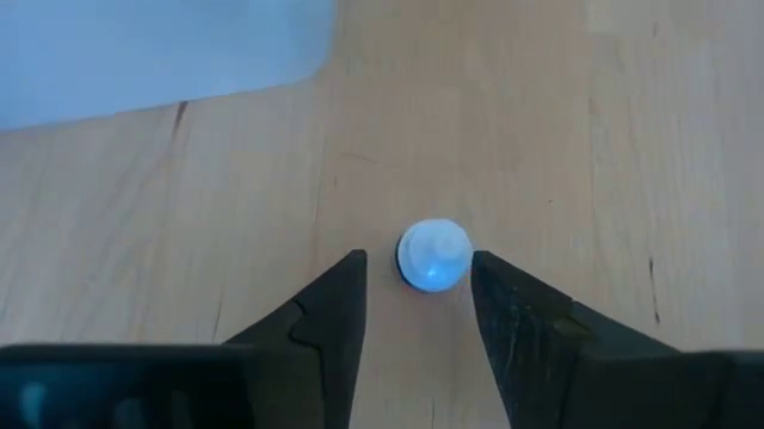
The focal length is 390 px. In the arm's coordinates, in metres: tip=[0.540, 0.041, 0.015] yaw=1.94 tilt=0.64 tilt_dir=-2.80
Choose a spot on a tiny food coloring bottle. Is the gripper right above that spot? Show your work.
Tiny food coloring bottle: at (435, 253)
Going straight down, the gripper lands at: (415, 280)
Offset right in the image ≈ 0.005 m
Offset up in the image ≈ 0.008 m
Image right, in the arm's axes = (cos(yaw), sin(yaw)) = (cos(1.94), sin(1.94)) = (-0.361, 0.933)
Image up, in the arm's axes = (-sin(yaw), cos(yaw)) = (-0.933, -0.361)
Move = offset right · image right + offset up · image up = 0.005 · (-0.361, 0.933) + 0.008 · (-0.933, -0.361) = (-0.009, 0.002) m
New position = tip + move = (0.540, 0.041) + (-0.009, 0.002) = (0.531, 0.043) m
Distance to move = √((-0.009)² + 0.002²) = 0.009 m
Lined up (within 0.02 m)? 0.009 < 0.02, so yes
